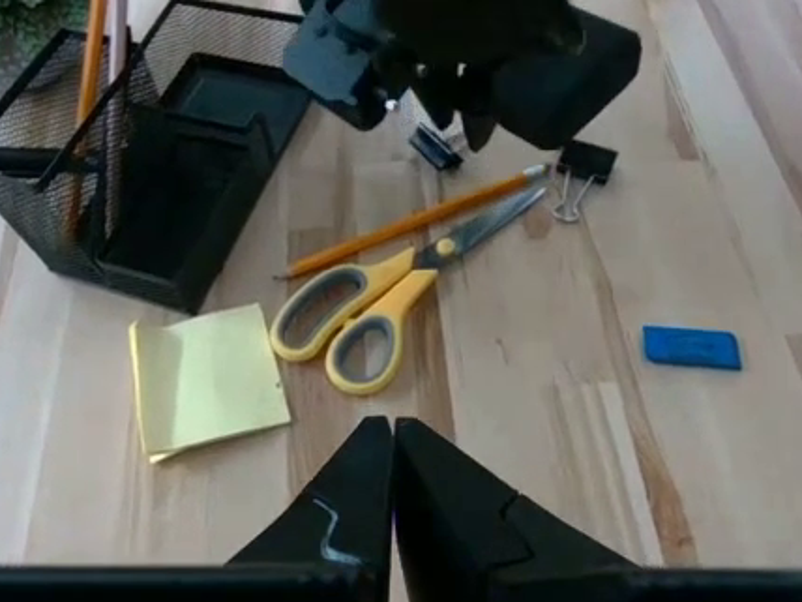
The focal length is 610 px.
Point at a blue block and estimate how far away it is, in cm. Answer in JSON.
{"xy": [690, 347], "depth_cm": 32.2}
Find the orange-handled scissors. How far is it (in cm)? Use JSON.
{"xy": [362, 321], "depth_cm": 33.9}
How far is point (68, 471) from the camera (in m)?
0.32
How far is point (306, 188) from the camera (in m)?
0.40
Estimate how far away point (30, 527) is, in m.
0.31
